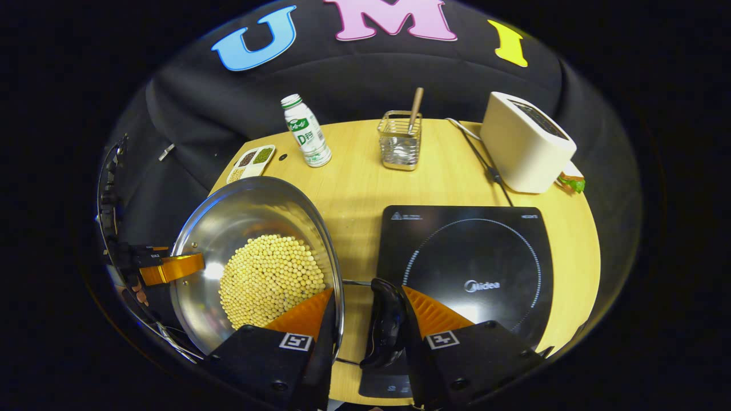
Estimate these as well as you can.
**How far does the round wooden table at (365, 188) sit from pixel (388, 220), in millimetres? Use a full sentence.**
The estimated distance from the round wooden table at (365, 188) to pixel (388, 220) is 129 mm.

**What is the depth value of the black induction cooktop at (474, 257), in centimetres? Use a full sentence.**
The z-distance from the camera to the black induction cooktop at (474, 257) is 20.5 cm.

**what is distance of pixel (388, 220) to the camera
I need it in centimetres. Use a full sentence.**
The camera is separated from pixel (388, 220) by 25.9 cm.

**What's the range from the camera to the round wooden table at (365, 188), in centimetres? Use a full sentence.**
The round wooden table at (365, 188) has a depth from the camera of 36.6 cm.

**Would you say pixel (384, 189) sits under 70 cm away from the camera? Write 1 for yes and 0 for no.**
1

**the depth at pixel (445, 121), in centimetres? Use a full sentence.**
Pixel (445, 121) sits 46.4 cm from the camera.

